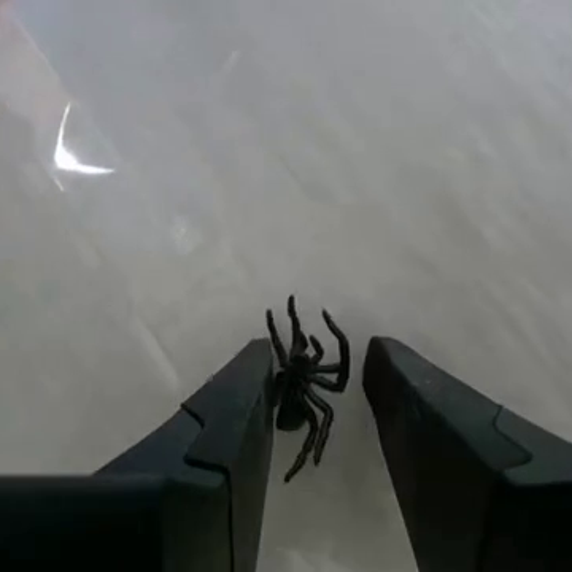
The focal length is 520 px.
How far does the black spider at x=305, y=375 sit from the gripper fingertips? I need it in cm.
0.6 cm
